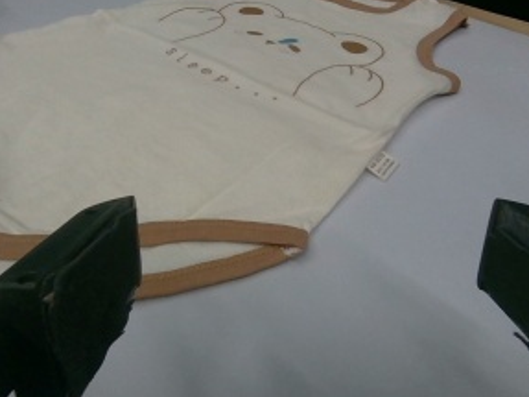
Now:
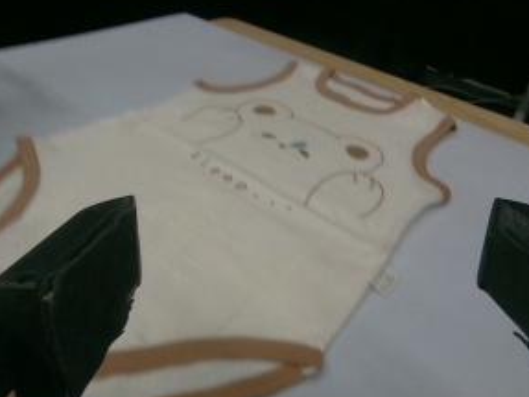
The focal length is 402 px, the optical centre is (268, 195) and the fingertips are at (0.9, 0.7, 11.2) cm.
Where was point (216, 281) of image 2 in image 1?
[188, 167]
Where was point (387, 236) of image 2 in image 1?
[386, 123]
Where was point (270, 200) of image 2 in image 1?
[253, 91]
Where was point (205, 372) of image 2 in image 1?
[169, 254]
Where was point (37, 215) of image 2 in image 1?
out of view
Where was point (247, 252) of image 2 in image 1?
[225, 139]
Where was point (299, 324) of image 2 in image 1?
[282, 206]
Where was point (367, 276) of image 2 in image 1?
[363, 159]
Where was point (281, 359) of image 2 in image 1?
[259, 241]
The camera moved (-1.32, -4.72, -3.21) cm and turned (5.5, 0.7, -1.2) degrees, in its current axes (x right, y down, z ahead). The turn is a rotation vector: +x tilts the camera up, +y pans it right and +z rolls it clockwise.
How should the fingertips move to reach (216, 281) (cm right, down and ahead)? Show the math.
Match in image 1: (188, 167)
Lens distortion: small
With the camera's turn undone = (188, 167) rotated by (-5.5, -0.7, 1.2) degrees = (183, 204)
Parallax in y = 204 - 281 = -77 px
Pixels from centre = 204 - 195 = 9 px
Depth = (focal length * move down - pixels from centre * move ahead) / parallax = (402 * (-4.72) - 9 * (-3.21)) / (-77) = (-1897.44 - (-28.89)) / (-77) = -1868.55 / (-77) = 24.3 cm
Right of the camera = (x - centre x) * depth / focal length = (216 - 268) * 24.3 / 402 = -3.1 cm
Down from the camera = (y - centre y) * depth / focal length = (281 - 195) * 24.3 / 402 = 5.2 cm
From the fingertips = (right, down, depth) - fingertips = (-3.1, 5.2, 24.3) - (0.9, 0.7, 11.2) = (-4.0, 4.5, 13.1) cm
Between the fingers? no
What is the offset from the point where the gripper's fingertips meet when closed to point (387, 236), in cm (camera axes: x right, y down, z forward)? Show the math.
Match in image 1: (386, 123)
Lens distortion: small
With the camera's turn undone = (386, 123) rotated by (-5.5, -0.7, 1.2) degrees = (380, 165)
Parallax in y = 165 - 236 = -71 px
Pixels from centre = 165 - 195 = -30 px
Depth = (focal length * move down - pixels from centre * move ahead) / parallax = (402 * (-4.72) - (-30) * (-3.21)) / (-71) = (-1897.44 - 96.3) / (-71) = -1993.74 / (-71) = 28.1 cm
Right of the camera = (x - centre x) * depth / focal length = (387 - 268) * 28.1 / 402 = 8.3 cm
Down from the camera = (y - centre y) * depth / focal length = (236 - 195) * 28.1 / 402 = 2.9 cm
From the fingertips = (right, down, depth) - fingertips = (8.3, 2.9, 28.1) - (0.9, 0.7, 11.2) = (7.4, 2.2, 16.9) cm
Between the fingers? no
